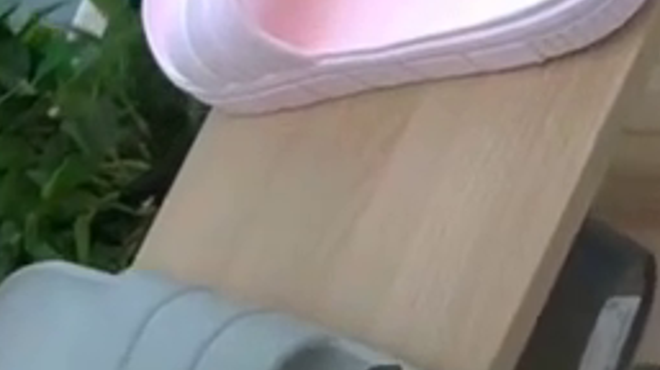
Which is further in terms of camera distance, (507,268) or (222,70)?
(222,70)

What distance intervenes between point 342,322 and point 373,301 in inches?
0.56

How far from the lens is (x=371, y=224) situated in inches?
11.85

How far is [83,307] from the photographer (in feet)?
0.99

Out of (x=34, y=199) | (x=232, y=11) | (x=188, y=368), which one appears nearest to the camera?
(x=188, y=368)

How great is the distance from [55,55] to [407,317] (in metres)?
0.29

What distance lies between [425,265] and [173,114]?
25.0cm

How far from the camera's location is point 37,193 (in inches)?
19.28

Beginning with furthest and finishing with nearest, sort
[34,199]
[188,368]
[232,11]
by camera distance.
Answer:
[34,199] > [232,11] > [188,368]

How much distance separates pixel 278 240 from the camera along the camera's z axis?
331mm

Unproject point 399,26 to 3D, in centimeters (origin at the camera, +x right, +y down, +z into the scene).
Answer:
(2.4, -5.3, 28.6)

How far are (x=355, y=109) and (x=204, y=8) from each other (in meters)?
0.07

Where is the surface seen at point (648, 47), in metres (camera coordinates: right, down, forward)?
(0.100, -0.043, 0.254)

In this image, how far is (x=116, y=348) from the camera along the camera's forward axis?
0.870 feet

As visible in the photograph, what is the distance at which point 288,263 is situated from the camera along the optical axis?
0.32 metres

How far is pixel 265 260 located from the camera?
1.088ft

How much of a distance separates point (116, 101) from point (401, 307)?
0.847 feet

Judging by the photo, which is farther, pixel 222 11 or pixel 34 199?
pixel 34 199

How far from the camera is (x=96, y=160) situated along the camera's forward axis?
1.585ft

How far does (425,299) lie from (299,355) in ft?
0.19

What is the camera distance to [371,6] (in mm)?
301

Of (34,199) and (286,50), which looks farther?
(34,199)

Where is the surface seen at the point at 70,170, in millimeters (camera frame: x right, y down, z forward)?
(-139, -7, 479)
